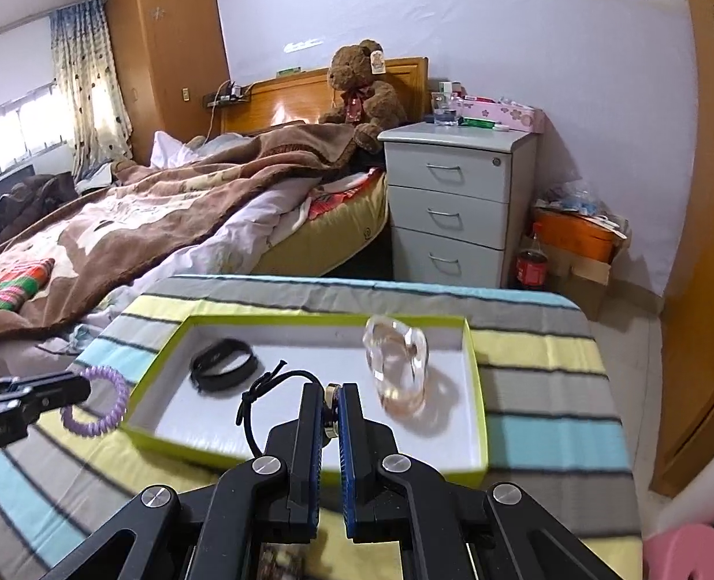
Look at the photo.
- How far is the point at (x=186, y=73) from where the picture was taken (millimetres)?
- About 1753 mm
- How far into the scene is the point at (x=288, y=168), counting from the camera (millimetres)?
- About 934 mm
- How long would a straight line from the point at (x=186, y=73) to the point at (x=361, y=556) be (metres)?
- About 2.452 m
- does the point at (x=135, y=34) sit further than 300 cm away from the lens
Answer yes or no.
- No
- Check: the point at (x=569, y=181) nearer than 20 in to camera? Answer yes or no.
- No
